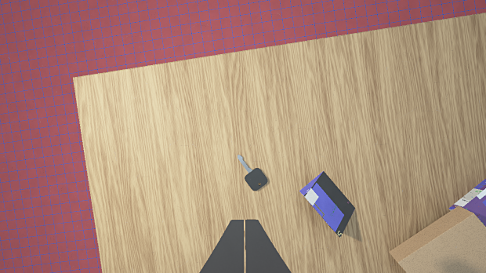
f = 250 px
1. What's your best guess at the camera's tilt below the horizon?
87 deg.
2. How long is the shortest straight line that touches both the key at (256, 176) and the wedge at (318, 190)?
5 cm.
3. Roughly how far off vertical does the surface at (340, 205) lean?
49 deg.
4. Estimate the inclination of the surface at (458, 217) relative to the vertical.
1 deg.
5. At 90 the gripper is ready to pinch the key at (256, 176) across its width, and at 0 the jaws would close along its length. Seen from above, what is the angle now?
54 deg.
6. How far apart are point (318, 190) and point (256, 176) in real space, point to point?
8 cm.
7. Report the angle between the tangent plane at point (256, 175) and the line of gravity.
90 deg.
